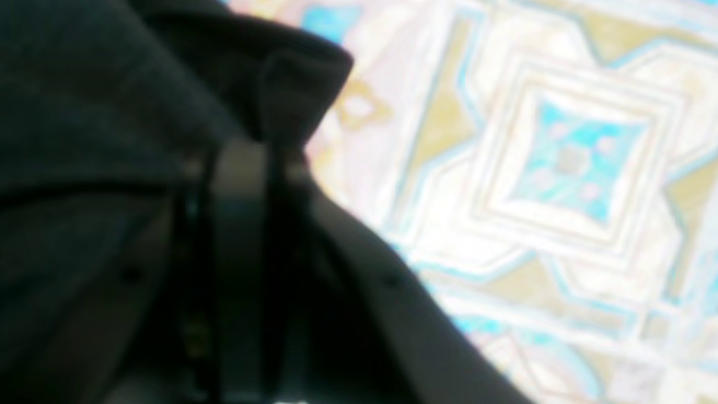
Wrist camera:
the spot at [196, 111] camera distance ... 139 mm
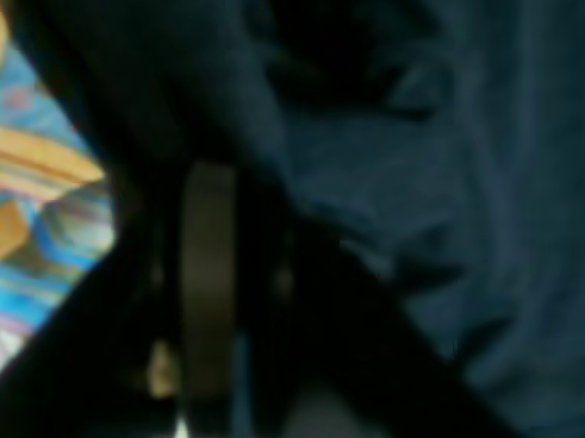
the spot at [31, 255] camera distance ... 127 mm
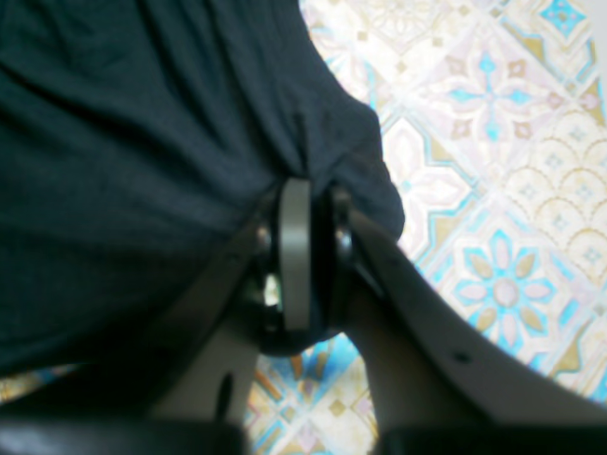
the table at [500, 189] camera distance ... 221 mm
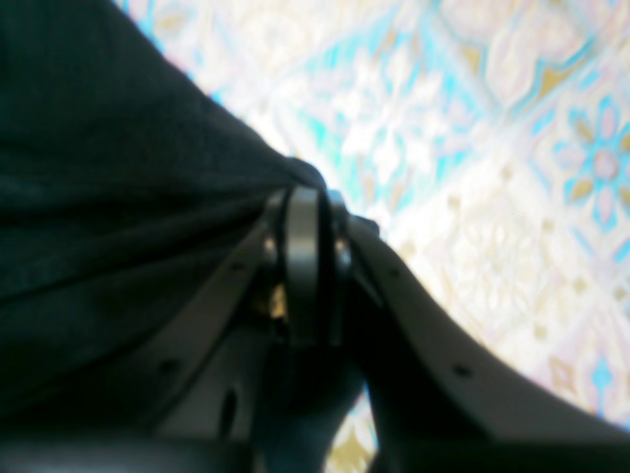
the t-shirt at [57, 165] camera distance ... 134 mm
